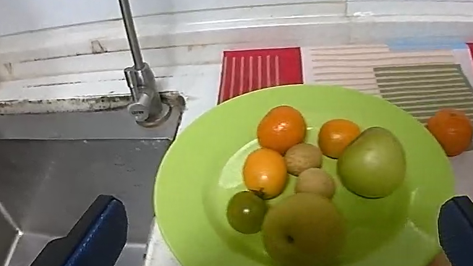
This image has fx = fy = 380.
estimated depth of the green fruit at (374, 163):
24.7 cm.
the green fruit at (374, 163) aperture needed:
4.8 cm.
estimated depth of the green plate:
22.6 cm.
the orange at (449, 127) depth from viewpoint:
29.2 cm.
